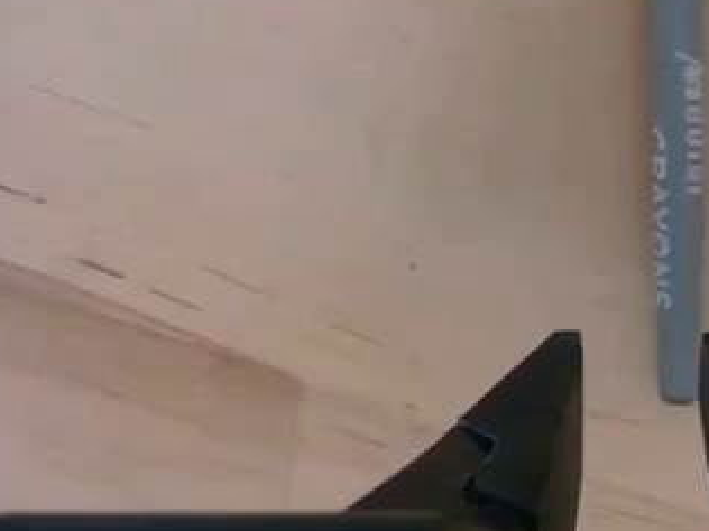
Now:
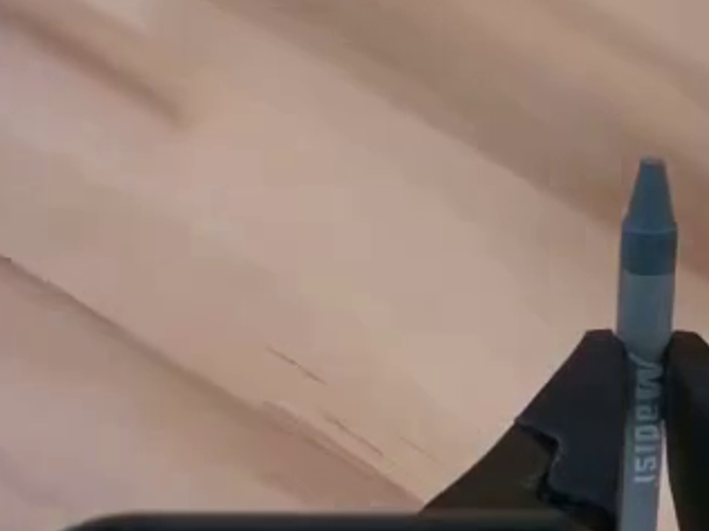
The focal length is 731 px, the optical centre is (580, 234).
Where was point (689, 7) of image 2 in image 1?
out of view
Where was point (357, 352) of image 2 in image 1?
[97, 141]
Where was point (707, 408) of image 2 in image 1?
on the gripper
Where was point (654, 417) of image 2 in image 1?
on the gripper
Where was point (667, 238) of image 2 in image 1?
moved
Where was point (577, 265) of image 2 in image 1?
out of view
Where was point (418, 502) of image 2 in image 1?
[269, 362]
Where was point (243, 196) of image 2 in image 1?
out of view
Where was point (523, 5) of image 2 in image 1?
out of view
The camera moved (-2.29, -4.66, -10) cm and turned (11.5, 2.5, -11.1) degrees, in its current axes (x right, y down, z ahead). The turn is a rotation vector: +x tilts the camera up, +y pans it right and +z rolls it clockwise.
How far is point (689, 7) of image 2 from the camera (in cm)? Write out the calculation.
Match in image 1: out of view, so can't triangulate
Estimated depth ~ 21.3 cm
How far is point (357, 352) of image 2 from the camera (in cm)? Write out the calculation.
Match in image 1: (97, 141)
Lens distortion: small
Without the rotation = (97, 141) rotated by (-11.5, -2.5, 11.1) degrees = (73, 191)
Parallax in x = 73 - 357 = -284 px
Pixels from centre = 73 - 580 = -507 px
Depth = (focal length * move right - pixels from centre * move ahead) / parallax = (731 * (-2.29) - (-507) * (-10)) / (-284) = (-1673.99 - 5070) / (-284) = -6743.99 / (-284) = 23.7 cm
